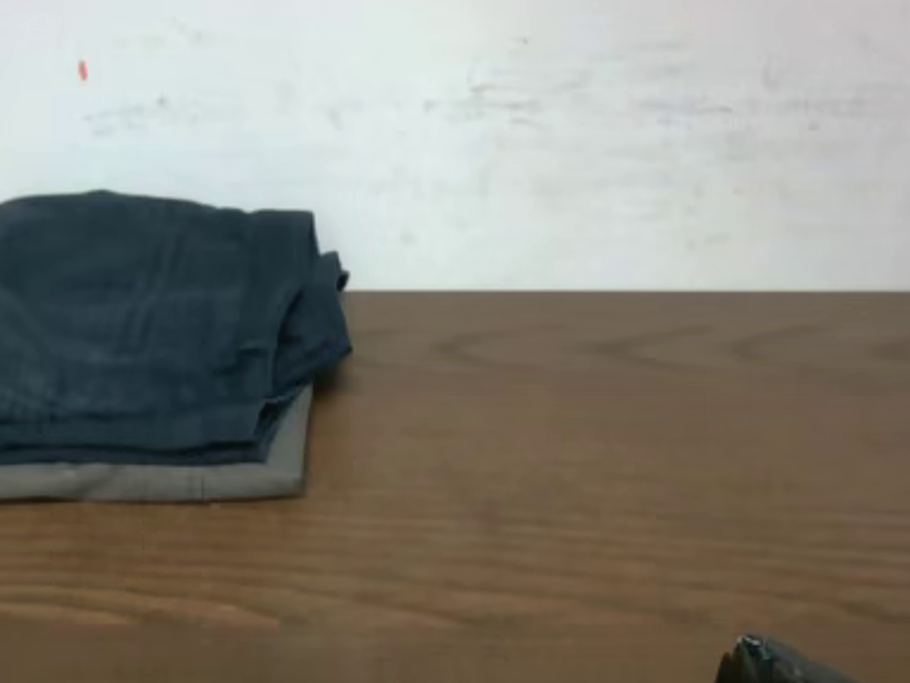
From the end effector fingertips to the black garment at (119, 330) it is 15 inches.
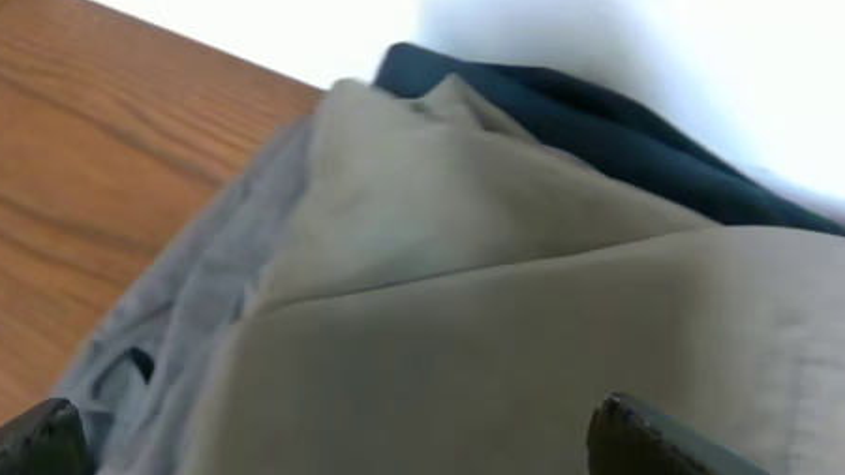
From the end effector fingertips to the black garment at (579, 117) it is 7 inches.
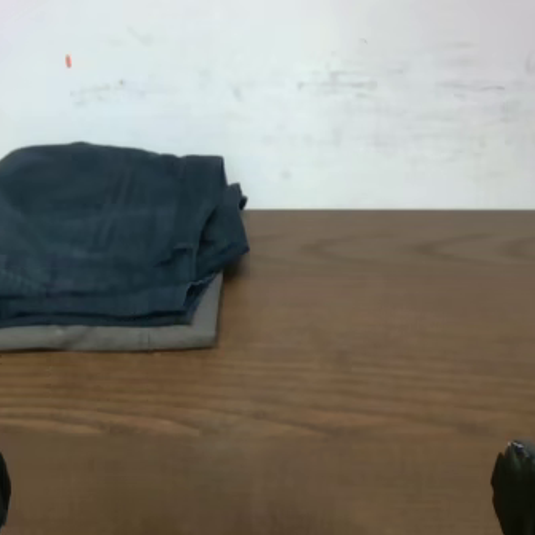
From the end effector fingertips to the black garment at (93, 236) it is 15 inches.
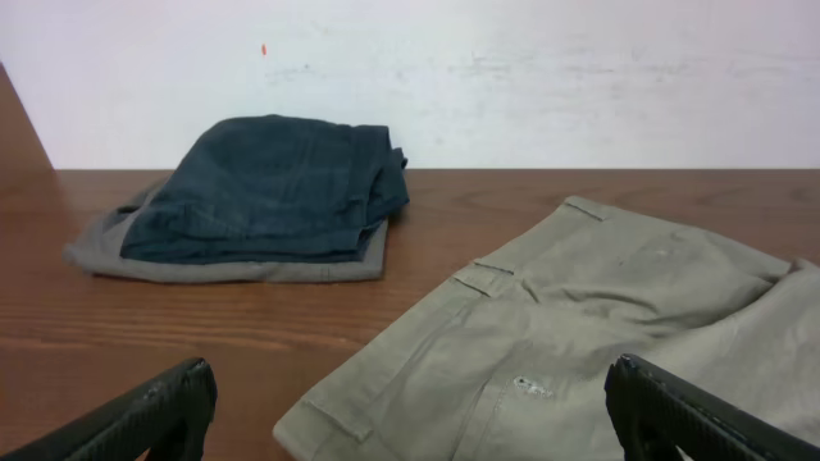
From the end effector fingertips to the black garment at (283, 190) it is 15 inches.
